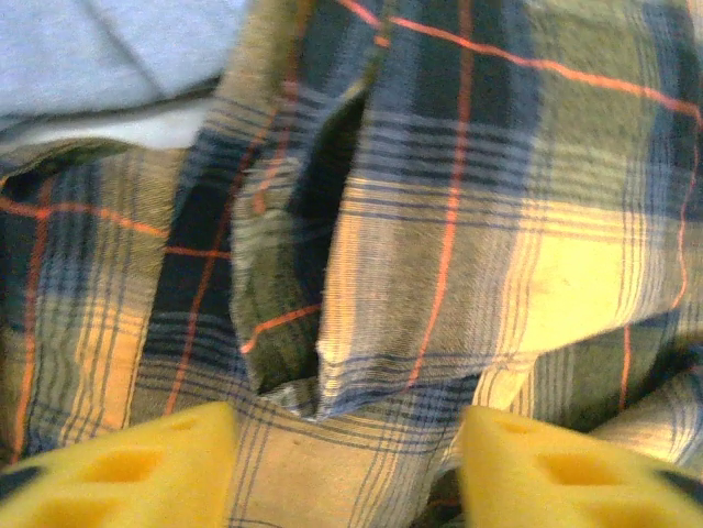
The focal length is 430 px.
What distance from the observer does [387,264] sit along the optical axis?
114 millimetres

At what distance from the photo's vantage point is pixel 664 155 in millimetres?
144

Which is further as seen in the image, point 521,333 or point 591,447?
point 521,333

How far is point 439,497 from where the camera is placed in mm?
163

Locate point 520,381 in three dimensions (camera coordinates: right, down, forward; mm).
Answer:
(64, 42, 158)

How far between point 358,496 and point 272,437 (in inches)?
1.49

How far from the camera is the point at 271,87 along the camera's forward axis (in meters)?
0.125

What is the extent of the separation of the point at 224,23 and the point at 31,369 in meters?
0.114

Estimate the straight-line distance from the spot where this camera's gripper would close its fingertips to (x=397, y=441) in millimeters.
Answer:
59

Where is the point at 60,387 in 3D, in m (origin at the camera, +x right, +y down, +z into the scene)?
(-0.085, 0.036, 0.128)

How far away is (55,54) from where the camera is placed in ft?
0.386

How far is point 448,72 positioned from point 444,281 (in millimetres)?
57

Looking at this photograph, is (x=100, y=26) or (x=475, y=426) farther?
(x=100, y=26)

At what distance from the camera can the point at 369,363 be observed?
0.382 feet

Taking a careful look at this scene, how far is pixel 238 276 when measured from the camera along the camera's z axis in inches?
4.42

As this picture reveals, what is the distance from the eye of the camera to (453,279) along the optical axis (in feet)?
0.396

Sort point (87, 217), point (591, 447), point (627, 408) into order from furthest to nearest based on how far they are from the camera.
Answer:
point (627, 408) → point (87, 217) → point (591, 447)

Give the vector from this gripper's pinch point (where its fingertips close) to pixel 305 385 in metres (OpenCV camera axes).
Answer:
(-0.011, -0.002, 0.026)

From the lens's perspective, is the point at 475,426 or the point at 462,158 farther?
the point at 462,158

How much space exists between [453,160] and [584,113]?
0.049 metres

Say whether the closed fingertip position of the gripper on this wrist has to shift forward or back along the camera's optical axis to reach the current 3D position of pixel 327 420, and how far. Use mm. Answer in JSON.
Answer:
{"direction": "forward", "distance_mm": 44}

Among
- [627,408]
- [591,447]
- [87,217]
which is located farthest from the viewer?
[627,408]

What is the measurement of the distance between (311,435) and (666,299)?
133 mm

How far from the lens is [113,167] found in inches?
4.66

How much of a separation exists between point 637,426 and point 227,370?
15.4 centimetres

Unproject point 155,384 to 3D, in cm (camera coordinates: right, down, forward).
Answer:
(-5.8, 3.6, 13.3)

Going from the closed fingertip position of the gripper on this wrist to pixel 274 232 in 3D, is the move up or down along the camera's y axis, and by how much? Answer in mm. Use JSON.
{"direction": "up", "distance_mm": 44}
